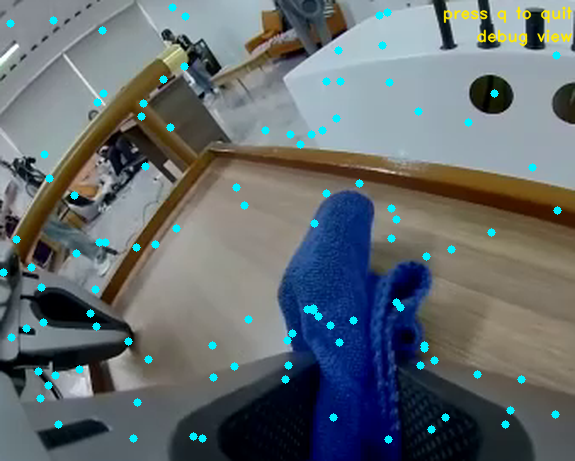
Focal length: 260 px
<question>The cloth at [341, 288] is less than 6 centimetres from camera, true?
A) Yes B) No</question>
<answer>B</answer>
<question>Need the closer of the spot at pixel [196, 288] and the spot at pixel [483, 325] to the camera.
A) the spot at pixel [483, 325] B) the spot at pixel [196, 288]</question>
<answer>A</answer>
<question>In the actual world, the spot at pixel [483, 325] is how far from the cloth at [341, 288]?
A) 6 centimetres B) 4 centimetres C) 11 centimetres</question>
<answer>A</answer>
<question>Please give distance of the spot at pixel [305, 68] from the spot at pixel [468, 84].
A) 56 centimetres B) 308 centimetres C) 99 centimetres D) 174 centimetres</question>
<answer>A</answer>
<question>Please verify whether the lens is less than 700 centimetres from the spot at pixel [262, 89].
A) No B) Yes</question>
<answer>B</answer>
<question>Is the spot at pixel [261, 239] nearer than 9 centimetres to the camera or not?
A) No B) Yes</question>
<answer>A</answer>
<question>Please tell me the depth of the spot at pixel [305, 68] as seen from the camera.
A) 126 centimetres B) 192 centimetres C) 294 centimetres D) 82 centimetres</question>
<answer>D</answer>
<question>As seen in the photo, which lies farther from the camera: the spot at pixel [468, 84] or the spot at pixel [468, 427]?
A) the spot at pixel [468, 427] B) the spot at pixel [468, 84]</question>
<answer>B</answer>
